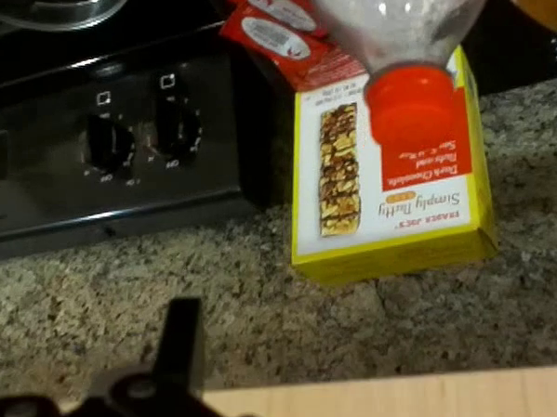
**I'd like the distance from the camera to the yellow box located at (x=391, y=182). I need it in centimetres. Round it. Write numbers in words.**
forty-eight centimetres

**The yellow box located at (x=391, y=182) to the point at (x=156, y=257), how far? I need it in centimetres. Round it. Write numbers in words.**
thirty-one centimetres

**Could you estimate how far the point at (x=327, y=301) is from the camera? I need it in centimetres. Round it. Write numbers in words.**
sixty-one centimetres

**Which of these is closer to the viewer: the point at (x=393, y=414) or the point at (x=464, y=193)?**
the point at (x=393, y=414)

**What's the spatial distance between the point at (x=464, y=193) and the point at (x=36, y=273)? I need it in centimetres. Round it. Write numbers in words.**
fifty centimetres

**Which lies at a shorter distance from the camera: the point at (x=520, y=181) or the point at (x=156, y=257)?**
the point at (x=520, y=181)

